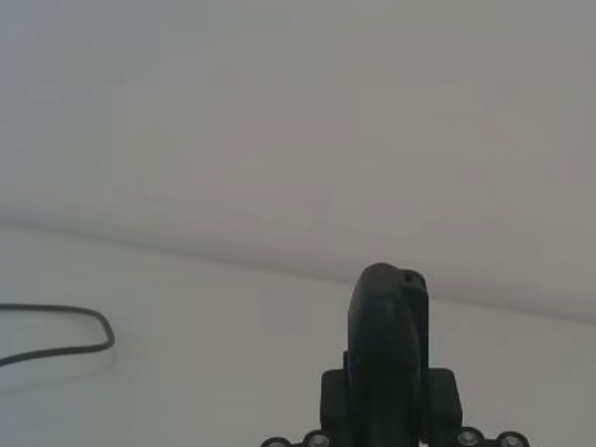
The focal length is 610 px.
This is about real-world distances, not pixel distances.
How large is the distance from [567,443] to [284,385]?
18.7cm

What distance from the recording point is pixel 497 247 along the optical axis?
0.52m

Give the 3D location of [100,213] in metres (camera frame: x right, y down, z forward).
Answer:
(-0.212, -0.010, 0.686)

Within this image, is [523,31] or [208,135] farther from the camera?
[208,135]

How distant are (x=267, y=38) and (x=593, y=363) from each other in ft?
1.23

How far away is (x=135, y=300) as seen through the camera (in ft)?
1.80

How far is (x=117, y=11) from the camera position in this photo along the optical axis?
582 millimetres

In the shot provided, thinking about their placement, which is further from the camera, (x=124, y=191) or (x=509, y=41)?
(x=124, y=191)

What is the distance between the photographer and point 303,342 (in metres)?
0.47

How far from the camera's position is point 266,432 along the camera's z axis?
0.37 metres

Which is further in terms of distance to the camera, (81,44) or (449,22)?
(81,44)

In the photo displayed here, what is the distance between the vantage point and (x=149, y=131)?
2.032 feet

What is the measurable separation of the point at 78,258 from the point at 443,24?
417 mm

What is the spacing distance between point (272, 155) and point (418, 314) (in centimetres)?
43.5

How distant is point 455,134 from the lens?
19.73 inches

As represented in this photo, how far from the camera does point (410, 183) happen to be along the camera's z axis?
0.53 metres

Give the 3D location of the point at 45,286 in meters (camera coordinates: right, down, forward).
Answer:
(-0.227, 0.058, 0.576)

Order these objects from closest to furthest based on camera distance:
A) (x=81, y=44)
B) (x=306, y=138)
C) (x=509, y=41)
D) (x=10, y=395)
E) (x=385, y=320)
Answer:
(x=385, y=320), (x=10, y=395), (x=509, y=41), (x=306, y=138), (x=81, y=44)

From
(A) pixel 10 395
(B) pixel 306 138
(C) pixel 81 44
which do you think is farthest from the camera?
(C) pixel 81 44

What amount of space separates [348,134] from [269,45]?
0.10 m

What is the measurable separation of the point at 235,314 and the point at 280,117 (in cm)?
18.0

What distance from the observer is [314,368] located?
43.7 cm

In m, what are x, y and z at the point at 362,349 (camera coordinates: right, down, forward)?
(0.016, 0.032, 0.151)
